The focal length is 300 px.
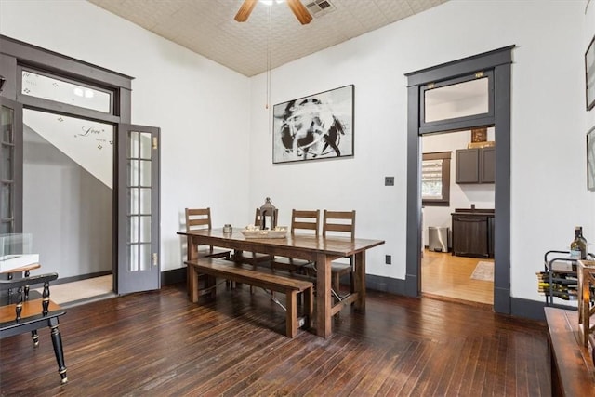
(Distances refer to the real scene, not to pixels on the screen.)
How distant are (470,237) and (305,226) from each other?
13.7ft

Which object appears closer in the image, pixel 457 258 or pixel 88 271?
pixel 88 271

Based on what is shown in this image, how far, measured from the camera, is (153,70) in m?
4.11

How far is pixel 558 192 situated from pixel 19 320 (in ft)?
14.2

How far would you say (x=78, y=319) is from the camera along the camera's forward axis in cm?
293

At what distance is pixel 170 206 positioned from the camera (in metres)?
4.29

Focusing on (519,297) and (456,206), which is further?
(456,206)

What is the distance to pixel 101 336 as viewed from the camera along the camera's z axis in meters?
2.57

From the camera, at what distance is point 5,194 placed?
2.87 metres

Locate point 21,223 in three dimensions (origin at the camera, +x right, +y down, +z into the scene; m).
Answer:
(-2.79, 0.25, 3.02)

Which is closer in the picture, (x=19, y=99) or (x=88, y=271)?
(x=19, y=99)

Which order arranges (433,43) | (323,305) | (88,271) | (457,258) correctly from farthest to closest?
1. (457,258)
2. (88,271)
3. (433,43)
4. (323,305)

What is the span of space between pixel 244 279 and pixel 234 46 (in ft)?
11.2

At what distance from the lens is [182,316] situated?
3002 millimetres

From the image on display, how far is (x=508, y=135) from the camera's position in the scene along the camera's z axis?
3.08 meters

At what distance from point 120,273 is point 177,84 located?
107 inches

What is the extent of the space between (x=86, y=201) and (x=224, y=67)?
10.0 feet

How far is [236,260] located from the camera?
3.72 m

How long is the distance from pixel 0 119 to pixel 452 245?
24.1 feet

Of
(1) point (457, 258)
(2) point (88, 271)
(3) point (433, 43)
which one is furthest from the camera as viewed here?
(1) point (457, 258)

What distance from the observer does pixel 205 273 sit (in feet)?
10.8

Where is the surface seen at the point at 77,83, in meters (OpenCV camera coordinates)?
(-2.57, -1.35, 3.50)

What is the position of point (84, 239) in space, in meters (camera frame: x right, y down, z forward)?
(-3.24, 0.62, 4.55)
